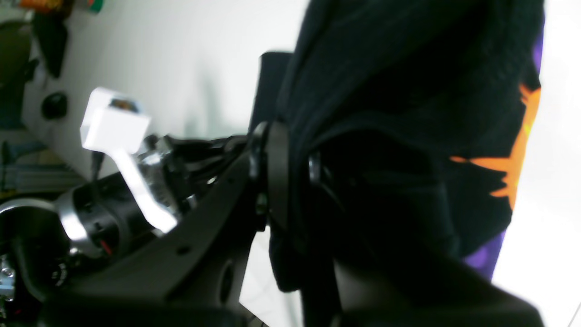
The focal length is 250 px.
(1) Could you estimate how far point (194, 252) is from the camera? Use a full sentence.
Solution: From where the picture was taken, point (194, 252) is about 5.7 centimetres away.
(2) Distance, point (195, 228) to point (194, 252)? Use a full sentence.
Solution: The actual distance between point (195, 228) and point (194, 252) is close to 0.9 centimetres.
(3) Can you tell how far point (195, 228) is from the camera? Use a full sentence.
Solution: The estimated depth of point (195, 228) from the camera is 6.5 centimetres.
